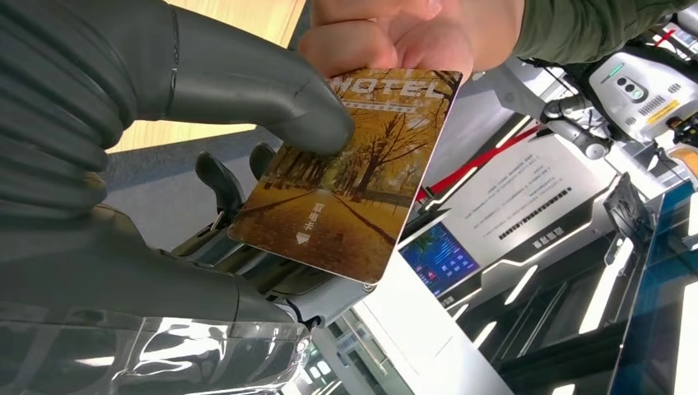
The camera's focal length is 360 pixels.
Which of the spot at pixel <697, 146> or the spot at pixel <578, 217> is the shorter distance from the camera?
The spot at pixel <697, 146>.
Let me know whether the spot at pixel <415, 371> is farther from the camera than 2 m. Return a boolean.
True
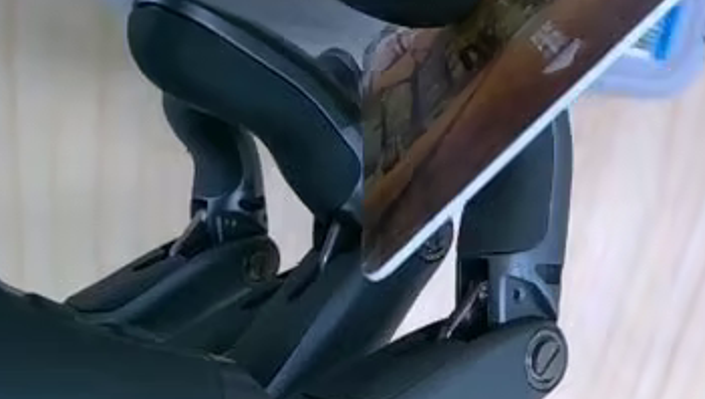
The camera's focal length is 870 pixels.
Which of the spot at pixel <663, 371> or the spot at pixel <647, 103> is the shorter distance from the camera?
The spot at pixel <647, 103>.
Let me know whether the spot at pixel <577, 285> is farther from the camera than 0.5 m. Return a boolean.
False
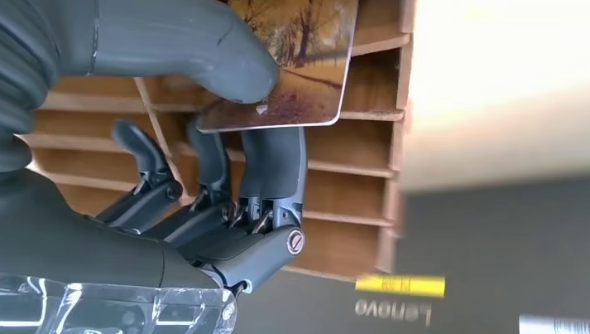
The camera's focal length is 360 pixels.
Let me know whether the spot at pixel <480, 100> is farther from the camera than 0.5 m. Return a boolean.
False
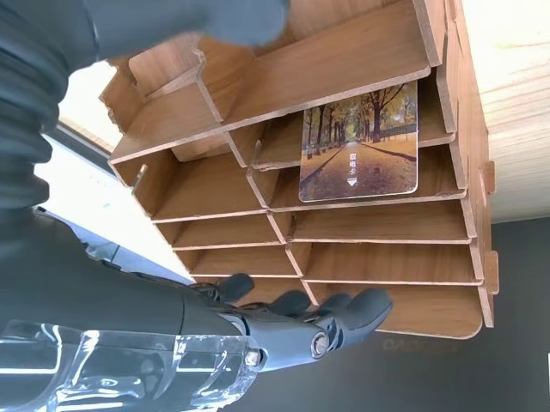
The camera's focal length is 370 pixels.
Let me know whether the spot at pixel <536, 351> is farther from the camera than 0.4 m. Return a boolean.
False
